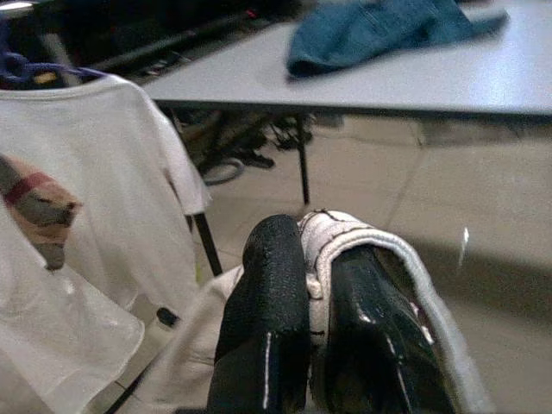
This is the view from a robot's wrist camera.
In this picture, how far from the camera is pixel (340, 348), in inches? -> Somewhere near 2.4 in.
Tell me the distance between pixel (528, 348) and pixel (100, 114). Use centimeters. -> Straight line: 108.1 cm.
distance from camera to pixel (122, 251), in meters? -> It's about 0.741 m away.
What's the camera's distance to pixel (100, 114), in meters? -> Maybe 0.616 m.
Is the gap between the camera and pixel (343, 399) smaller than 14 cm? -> Yep.
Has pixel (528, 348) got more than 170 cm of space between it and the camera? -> Nope.
